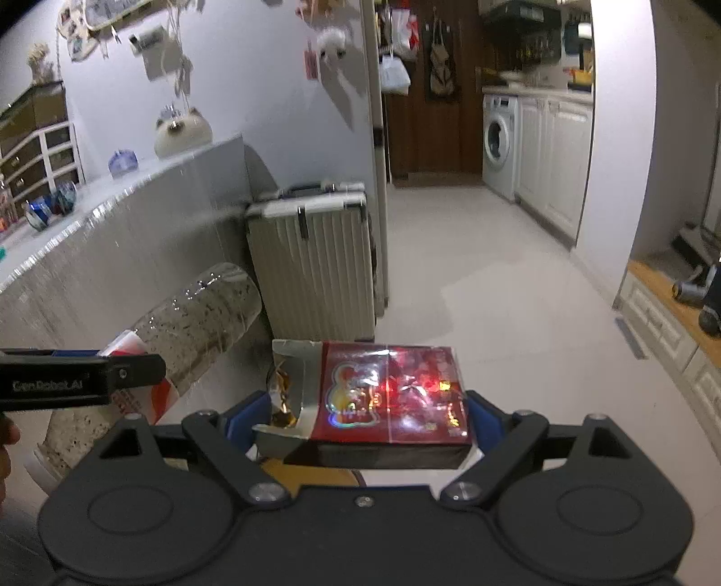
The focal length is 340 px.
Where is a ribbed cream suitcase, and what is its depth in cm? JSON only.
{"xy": [309, 244], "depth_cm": 89.8}
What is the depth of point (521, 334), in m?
1.17
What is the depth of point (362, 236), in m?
0.89
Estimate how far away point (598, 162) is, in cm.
118.6
